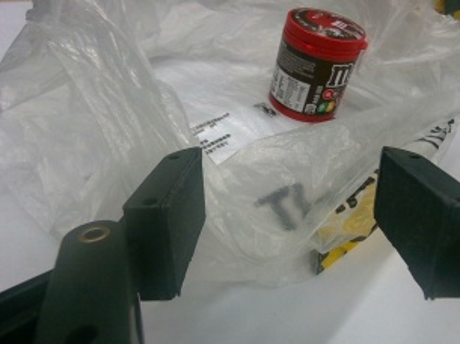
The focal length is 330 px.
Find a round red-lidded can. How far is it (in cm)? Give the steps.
Position in the image: (317, 64)
Endpoints: (277, 54), (349, 77)
Size in pixels = √((349 - 277)² + (77 - 54)²) = 76 px
Real size ≈ 6.1 cm
Depth = focal length × real size / size in pixels = 330 × 6.1 / 76 = 26.5 cm
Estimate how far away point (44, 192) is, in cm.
17.8
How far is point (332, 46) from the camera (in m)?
0.239
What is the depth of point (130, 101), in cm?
10.2
